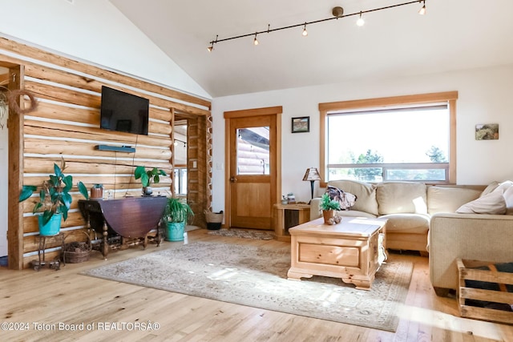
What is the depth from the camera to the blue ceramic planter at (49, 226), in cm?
333.0
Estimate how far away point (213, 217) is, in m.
5.688
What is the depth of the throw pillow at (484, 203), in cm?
246.3
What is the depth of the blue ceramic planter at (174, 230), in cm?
475.8
